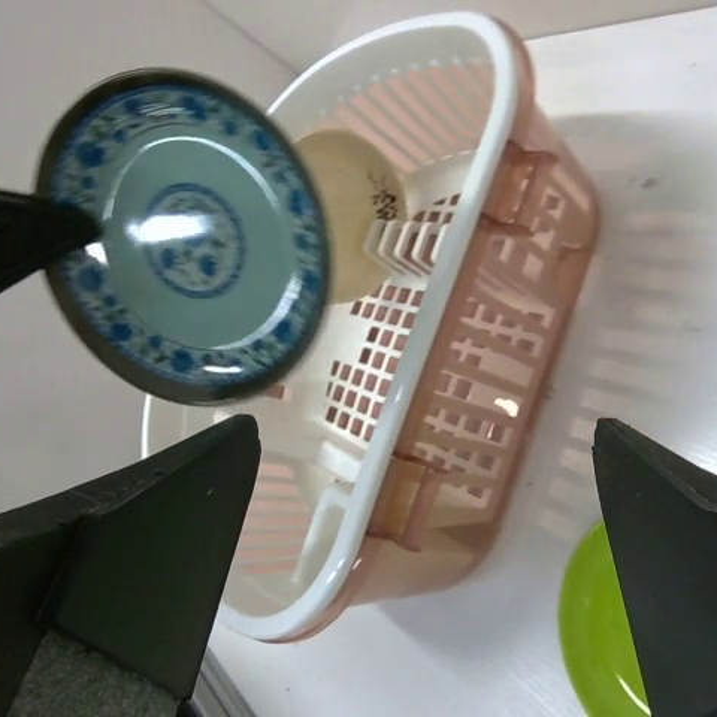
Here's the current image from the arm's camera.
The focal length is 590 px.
Imagine wiping the image blank with a sideways stroke beginning at the left border. Does the lime green plate at 593,623 vanish ahead of the centre point? No
Which side should I shove the blue patterned plate at 199,295 from, right or left, so it slides out of the frame across the closer side edge? Right
On which side should I place a label so it sits over the lime green plate at 593,623, right or left? Right
